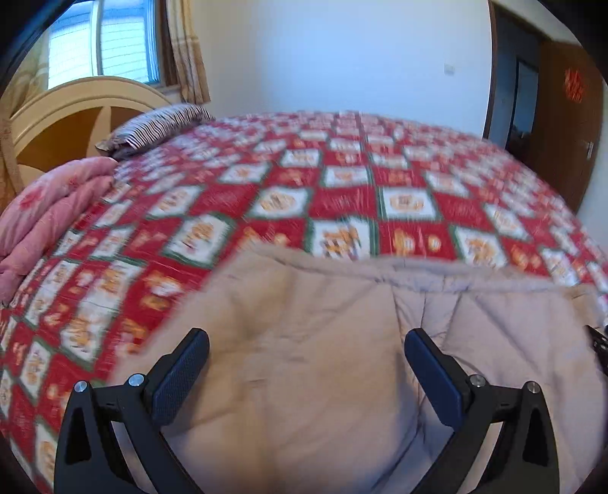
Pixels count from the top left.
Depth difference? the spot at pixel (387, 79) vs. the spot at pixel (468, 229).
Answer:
104.4 centimetres
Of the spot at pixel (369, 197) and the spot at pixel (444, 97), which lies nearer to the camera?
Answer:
The spot at pixel (369, 197)
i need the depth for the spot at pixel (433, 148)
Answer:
54.2 centimetres
